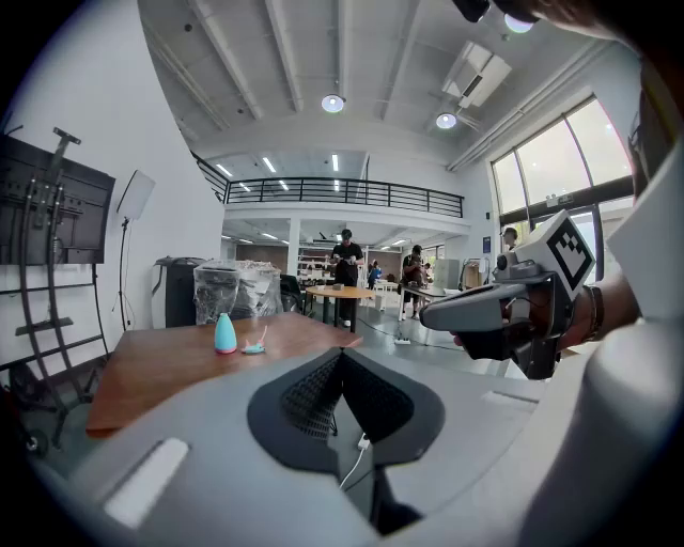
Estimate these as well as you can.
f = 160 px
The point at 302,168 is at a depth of 4.38 meters.
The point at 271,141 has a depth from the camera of 3.59 meters.
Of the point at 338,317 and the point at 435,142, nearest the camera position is the point at 338,317.
